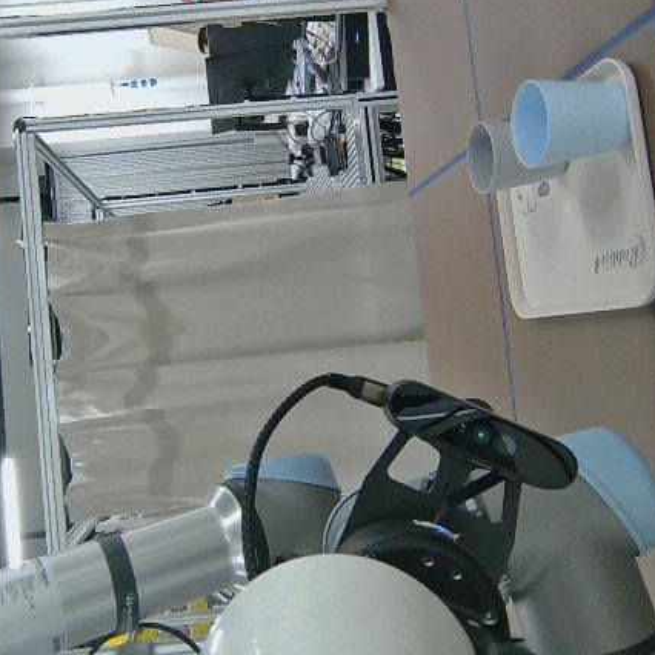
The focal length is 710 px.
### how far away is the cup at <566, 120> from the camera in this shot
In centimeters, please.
The cup at <566, 120> sits about 59.2 cm away.

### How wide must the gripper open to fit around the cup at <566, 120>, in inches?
It's about 2.5 in across.

